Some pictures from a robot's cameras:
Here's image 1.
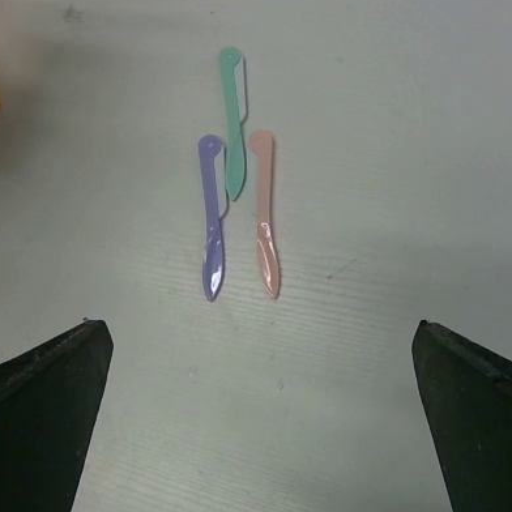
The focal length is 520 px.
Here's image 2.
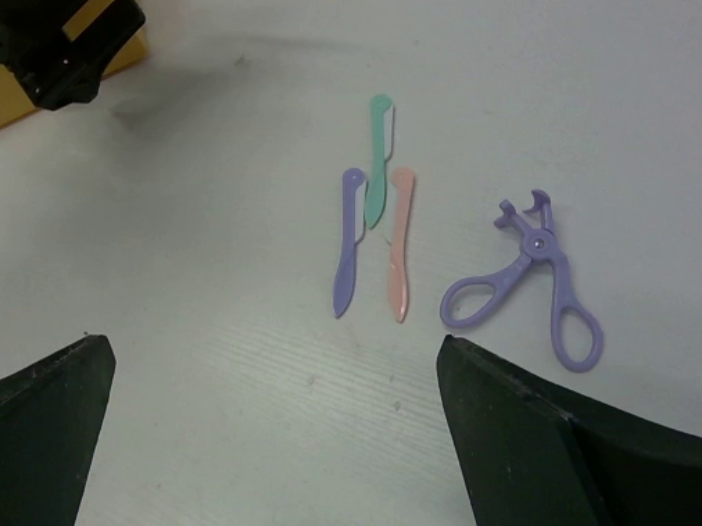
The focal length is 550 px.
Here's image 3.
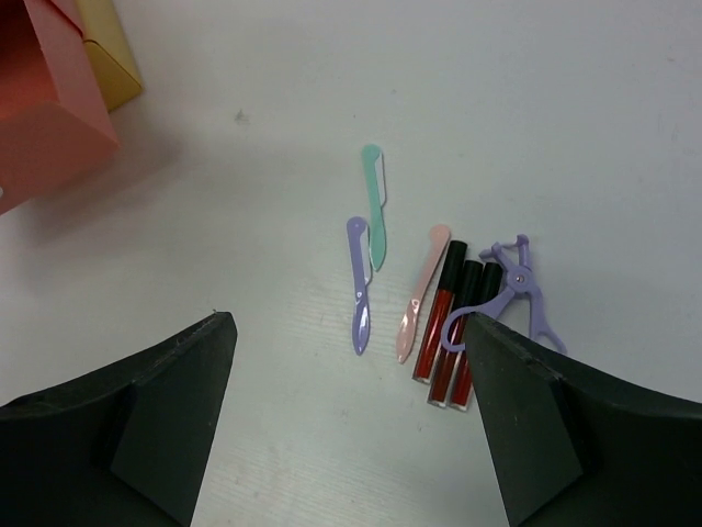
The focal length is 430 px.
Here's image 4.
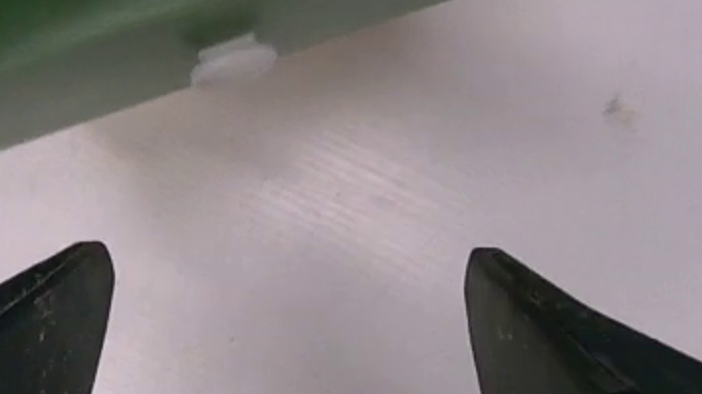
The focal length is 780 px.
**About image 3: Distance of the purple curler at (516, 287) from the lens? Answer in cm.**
28.7 cm

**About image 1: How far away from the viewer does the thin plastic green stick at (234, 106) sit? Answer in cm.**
33.1 cm

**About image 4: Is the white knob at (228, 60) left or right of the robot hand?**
Left

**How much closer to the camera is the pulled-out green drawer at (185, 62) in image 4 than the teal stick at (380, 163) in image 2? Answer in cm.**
17.1 cm

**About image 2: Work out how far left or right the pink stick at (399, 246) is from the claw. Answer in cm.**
Right by 7.9 cm

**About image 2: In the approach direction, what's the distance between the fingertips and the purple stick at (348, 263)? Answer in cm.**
15.2 cm

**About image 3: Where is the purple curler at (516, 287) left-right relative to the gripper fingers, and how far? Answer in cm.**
Right by 11.2 cm

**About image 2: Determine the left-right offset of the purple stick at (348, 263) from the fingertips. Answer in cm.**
Right by 4.8 cm

